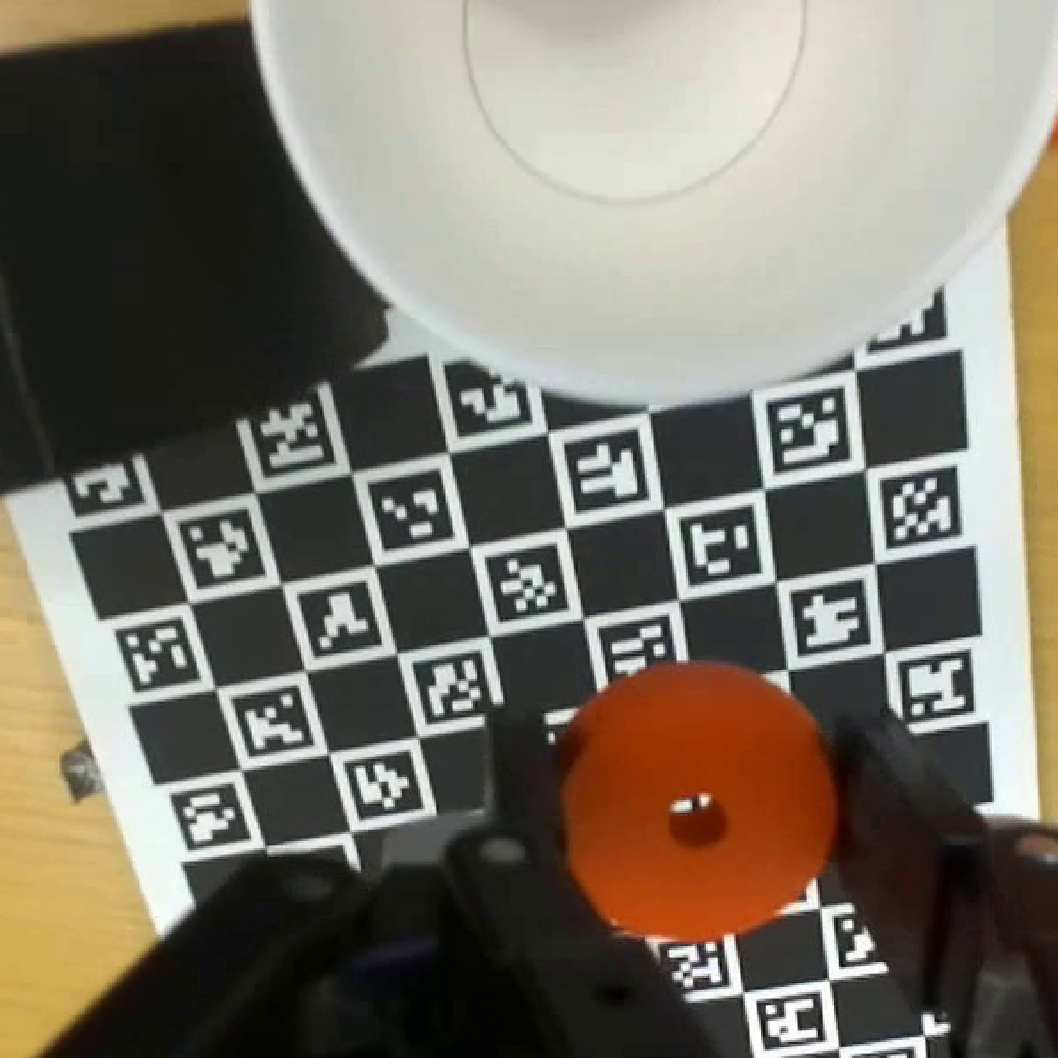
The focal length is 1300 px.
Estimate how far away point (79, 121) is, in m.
0.151
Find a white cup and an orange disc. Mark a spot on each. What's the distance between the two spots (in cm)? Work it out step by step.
White cup: at (662, 164), depth ≈ 23.8 cm
Orange disc: at (703, 801), depth ≈ 16.6 cm
Offset across the image ≈ 10.6 cm
Depth offset = 23.8 − 16.6 = 7.2 cm
Straight-line distance = √(offset across the image² + depth offset²) = √(10.6² + 7.2²) = 12.8 cm
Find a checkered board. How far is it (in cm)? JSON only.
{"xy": [432, 546], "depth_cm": 26.5}
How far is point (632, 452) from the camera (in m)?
0.256
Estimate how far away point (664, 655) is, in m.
0.272
